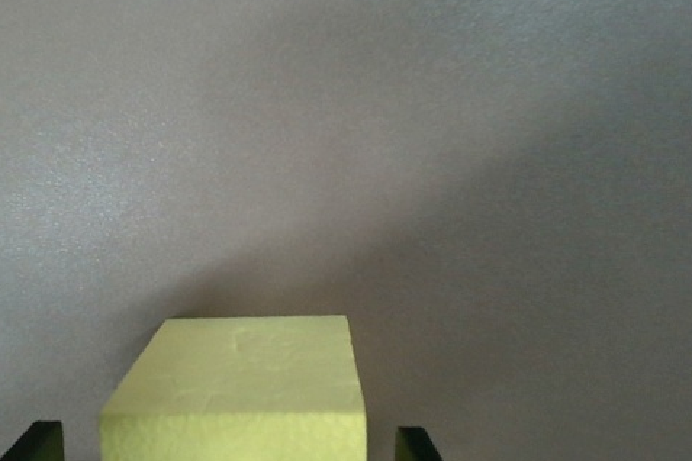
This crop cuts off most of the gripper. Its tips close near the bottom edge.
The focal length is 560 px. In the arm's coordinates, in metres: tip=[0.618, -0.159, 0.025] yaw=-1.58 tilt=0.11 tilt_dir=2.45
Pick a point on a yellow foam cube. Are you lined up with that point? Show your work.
Yellow foam cube: pixel (234, 435)
Going straight down, the gripper lands at: (230, 454)
Error right in the picture ≈ 0.006 m
Error up in the picture ≈ 0.025 m
Picture right, in the arm's axes = (cos(yaw), sin(yaw)) = (cos(-1.58), sin(-1.58)) = (-0.009, -1.000)
Picture up, in the arm's axes = (-sin(yaw), cos(yaw)) = (1.000, -0.009)
Move = error right × picture right + error up × picture up = 0.006 × (-0.009, -1.000) + 0.025 × (1.000, -0.009) = (0.025, -0.006) m
New position = tip + move = (0.618, -0.159) + (0.025, -0.006) = (0.643, -0.165) m
Distance to move = √(0.025² + (-0.006)²) = 0.026 m
Lined up (within 0.02 m)? 0.026 ≥ 0.02, so no
